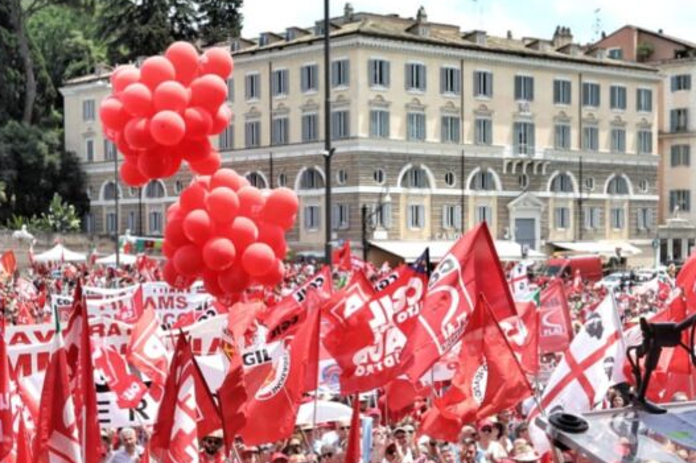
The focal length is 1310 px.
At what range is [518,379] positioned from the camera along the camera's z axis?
11.8 metres

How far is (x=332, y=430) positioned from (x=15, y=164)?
221 feet

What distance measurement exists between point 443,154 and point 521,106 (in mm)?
6423

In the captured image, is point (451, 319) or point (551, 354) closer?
point (451, 319)

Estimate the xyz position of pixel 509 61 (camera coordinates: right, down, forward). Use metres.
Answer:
(9.08, -9.58, 74.47)

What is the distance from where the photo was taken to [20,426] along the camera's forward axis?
10666 millimetres

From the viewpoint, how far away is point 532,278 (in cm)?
4501

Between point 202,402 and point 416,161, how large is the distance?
199ft

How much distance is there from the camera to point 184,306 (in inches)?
743

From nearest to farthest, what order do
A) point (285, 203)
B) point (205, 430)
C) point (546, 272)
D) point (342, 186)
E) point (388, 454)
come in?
point (205, 430)
point (388, 454)
point (285, 203)
point (546, 272)
point (342, 186)

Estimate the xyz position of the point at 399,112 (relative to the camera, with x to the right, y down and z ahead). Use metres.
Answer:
(2.72, -6.27, 69.68)

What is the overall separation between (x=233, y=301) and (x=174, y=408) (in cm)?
652

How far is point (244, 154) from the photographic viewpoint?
245 ft

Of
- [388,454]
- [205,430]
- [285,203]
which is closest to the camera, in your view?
[205,430]

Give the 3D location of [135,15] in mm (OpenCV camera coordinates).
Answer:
(-11657, -11857, 72431)

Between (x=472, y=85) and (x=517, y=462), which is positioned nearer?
(x=517, y=462)

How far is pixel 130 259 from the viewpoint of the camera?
6296 cm

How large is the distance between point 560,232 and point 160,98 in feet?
213

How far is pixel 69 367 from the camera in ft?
30.9

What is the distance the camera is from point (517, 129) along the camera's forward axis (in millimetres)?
75458

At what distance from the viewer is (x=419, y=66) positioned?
70721 millimetres

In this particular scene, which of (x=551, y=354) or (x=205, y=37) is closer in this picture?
(x=551, y=354)

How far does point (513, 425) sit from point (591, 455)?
14.0 metres
